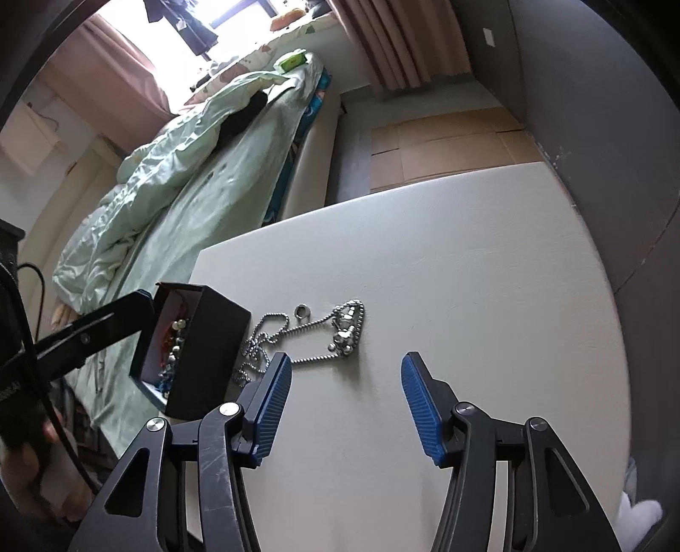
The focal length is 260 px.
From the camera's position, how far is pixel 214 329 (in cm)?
20.3

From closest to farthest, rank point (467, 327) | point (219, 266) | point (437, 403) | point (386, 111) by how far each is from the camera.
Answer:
point (437, 403)
point (467, 327)
point (219, 266)
point (386, 111)

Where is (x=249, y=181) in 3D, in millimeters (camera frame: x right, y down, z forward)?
(-189, -224, 469)

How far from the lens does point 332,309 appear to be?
203mm

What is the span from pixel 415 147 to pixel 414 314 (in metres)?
0.996

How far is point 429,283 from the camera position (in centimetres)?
17.6

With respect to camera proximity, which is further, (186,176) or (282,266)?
(186,176)

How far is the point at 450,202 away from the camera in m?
0.196

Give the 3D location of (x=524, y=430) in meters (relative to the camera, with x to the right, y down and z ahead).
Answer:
(0.060, 0.046, 0.063)

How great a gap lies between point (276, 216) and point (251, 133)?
9.24 inches

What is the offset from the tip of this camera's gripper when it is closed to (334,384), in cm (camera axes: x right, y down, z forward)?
(-0.7, 2.7, 4.5)

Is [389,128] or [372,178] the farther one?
[389,128]

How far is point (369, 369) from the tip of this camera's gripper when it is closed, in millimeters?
45

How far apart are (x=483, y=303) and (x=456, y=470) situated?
0.393ft

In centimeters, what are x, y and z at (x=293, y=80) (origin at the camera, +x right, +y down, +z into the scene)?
(-18.5, -79.9, 73.1)

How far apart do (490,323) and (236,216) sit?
0.434m

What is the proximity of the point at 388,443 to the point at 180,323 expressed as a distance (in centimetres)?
20.3

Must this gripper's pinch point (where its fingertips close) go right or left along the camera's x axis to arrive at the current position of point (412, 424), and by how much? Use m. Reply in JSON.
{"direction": "right", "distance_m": 0.041}

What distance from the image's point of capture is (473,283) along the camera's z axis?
6.34 inches

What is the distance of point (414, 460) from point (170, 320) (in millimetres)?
276

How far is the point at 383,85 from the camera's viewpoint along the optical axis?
1134 mm

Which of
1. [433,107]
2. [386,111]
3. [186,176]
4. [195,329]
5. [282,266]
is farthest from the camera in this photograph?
[386,111]

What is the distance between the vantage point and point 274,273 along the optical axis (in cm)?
24.9

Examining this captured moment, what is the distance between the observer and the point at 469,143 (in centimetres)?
80.9

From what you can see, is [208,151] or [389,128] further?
[389,128]

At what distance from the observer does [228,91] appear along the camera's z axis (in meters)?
0.535

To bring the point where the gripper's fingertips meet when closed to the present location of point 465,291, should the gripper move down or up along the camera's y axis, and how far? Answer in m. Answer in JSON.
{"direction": "up", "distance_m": 0.037}
